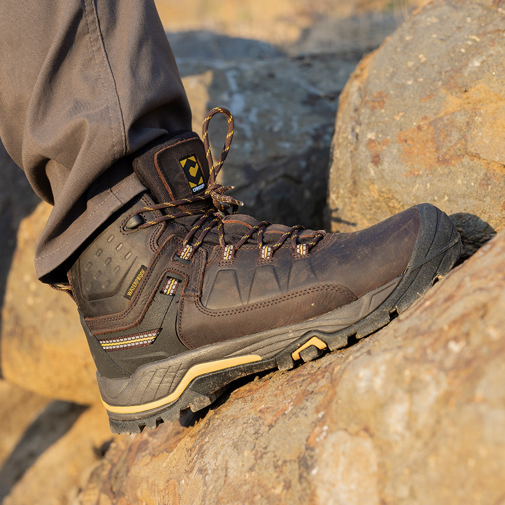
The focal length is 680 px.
How much jaw opening does the yellow midsole accent seen at 184,383 require? Round it.
1 cm.
Please tell me how long the hiking boot seen at 232,284 is. Round it.
31 cm.
larger object among the yellow midsole accent seen at 184,383 and the rubber outsole?
The rubber outsole.
How far does the yellow midsole accent seen at 184,383 lie from the point of view of this shot? Round it.
55 cm.
